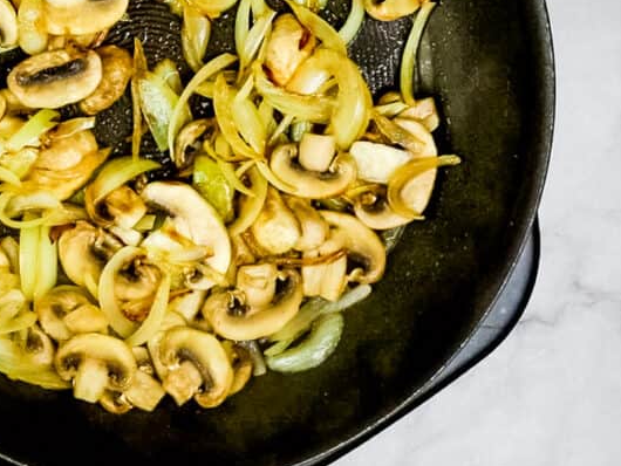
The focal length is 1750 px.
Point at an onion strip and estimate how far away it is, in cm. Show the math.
Position in the image: (413, 52)
Endpoints: (402, 101), (427, 1)
Size in the image = √((427 - 402)² + (101 - 1)²) = 103 px
Real size ≈ 3.7 cm
Distance from the camera = focal length × real size / size in the image = 1750 × 3.7 / 103 = 62.9 cm
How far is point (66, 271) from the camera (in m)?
0.618
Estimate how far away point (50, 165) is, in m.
0.607
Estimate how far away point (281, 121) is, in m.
0.625
